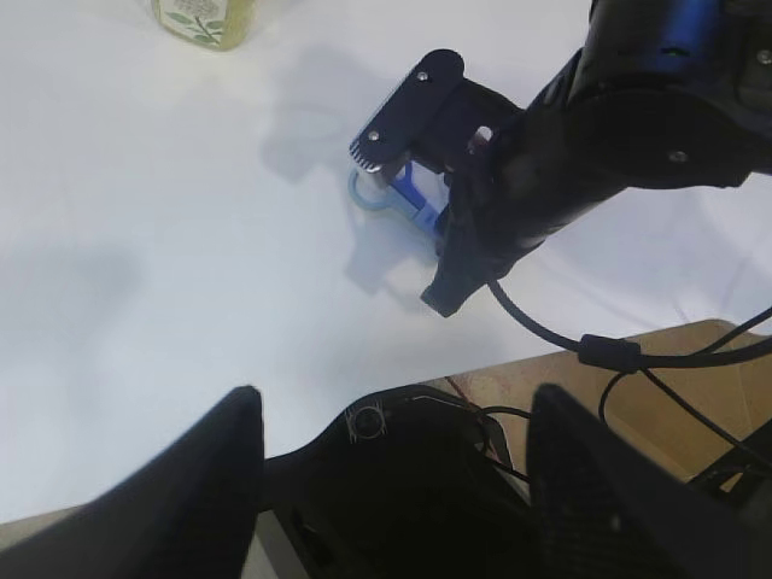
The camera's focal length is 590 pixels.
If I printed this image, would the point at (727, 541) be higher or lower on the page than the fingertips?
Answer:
Lower.
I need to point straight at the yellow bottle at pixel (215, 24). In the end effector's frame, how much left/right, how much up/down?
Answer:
Left by 11.0 cm, up by 8.1 cm.
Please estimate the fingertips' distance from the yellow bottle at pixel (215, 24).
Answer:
Approx. 32.5 cm.
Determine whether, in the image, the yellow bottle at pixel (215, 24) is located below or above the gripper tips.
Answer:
Above.
